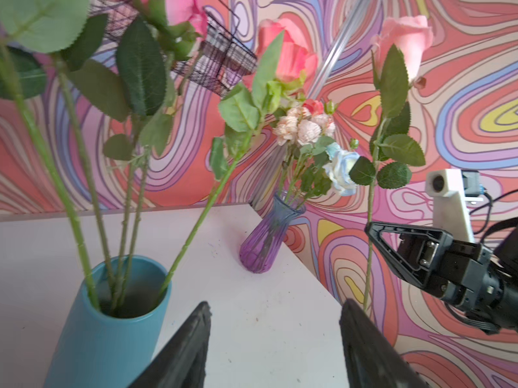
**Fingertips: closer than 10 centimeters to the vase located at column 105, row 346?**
No.

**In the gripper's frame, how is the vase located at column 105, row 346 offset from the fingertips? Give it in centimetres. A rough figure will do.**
Left: 14 centimeters, down: 10 centimeters, forward: 5 centimeters.

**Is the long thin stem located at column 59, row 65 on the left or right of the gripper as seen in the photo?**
Left.

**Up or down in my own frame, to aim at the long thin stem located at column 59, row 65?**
Up.

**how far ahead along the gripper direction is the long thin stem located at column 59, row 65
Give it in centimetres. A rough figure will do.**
11 centimeters.

